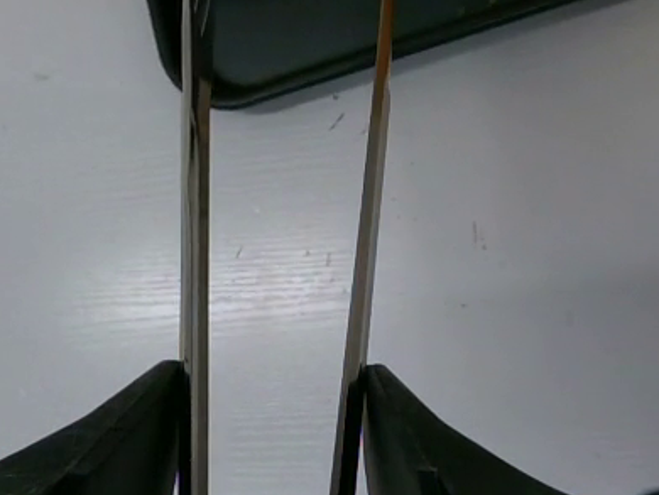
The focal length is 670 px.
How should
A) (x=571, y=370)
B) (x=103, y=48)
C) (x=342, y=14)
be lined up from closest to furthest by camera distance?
(x=571, y=370), (x=342, y=14), (x=103, y=48)

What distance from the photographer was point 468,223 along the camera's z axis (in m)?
0.310

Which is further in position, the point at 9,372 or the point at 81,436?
the point at 9,372

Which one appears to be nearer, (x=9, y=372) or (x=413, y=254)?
(x=413, y=254)

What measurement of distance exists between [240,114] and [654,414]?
0.779 ft

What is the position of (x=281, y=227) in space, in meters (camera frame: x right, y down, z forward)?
(-0.024, -0.010, 0.330)

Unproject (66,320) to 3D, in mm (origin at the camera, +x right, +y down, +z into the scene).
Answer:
(-145, 40, 358)

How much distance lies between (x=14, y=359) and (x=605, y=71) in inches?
13.27

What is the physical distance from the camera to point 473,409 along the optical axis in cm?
30.7

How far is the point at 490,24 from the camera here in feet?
0.973

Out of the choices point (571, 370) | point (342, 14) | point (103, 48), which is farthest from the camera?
point (103, 48)

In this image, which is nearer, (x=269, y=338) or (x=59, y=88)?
(x=269, y=338)

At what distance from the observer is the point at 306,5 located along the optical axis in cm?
32.7

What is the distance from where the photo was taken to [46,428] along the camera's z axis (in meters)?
0.360

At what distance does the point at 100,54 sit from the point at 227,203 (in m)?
0.109

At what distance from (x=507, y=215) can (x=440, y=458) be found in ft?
0.755

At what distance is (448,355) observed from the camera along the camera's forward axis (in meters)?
0.310

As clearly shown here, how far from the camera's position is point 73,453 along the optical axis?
0.289ft

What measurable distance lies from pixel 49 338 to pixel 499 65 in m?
0.273

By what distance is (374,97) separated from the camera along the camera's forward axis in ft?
1.038

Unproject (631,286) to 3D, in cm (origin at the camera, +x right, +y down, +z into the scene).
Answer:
(13.1, 1.7, 29.3)

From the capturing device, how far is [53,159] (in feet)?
1.185

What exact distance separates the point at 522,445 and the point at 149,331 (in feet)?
0.639
